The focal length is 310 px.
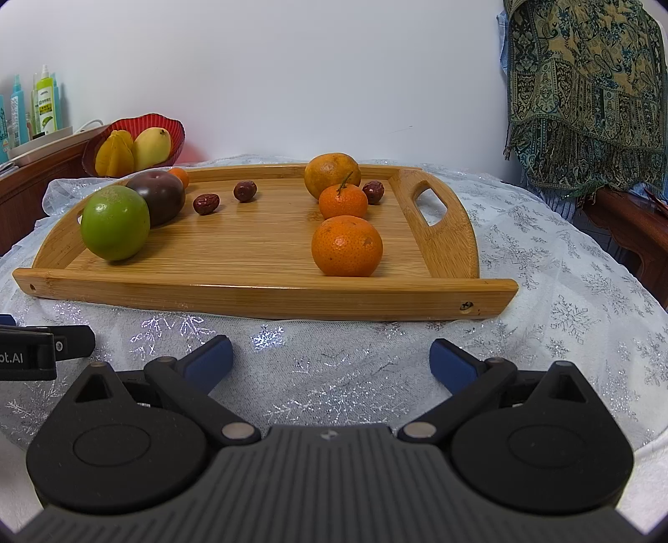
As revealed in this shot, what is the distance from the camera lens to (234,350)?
0.150 meters

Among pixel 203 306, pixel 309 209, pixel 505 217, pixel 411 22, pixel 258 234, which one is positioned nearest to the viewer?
pixel 203 306

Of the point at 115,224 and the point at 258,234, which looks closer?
the point at 115,224

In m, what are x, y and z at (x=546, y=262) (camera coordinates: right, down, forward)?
(0.193, -0.004, 0.230)

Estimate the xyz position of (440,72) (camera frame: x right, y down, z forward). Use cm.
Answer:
(23.3, -41.8, 54.3)

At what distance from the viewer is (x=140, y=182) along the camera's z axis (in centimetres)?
24.0

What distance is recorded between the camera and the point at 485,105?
57.4cm

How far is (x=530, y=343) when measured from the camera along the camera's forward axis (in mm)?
154

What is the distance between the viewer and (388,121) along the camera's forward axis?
60.9 centimetres

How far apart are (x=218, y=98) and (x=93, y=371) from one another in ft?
2.196

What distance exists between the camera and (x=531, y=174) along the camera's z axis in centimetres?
47.5

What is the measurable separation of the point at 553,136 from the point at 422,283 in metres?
0.542

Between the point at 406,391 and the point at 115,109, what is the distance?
0.843m

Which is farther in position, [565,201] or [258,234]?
[565,201]

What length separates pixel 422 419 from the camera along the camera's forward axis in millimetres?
61

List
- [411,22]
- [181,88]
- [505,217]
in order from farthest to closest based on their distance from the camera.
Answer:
[181,88], [411,22], [505,217]

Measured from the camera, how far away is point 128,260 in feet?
0.684

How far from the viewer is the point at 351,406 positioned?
0.129m

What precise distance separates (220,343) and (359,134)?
0.605m

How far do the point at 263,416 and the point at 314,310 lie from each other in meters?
0.061

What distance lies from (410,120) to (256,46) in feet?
1.214

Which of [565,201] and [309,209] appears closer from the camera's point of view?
[309,209]

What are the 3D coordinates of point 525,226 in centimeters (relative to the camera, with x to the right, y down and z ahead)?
(22.1, -4.6, 30.2)
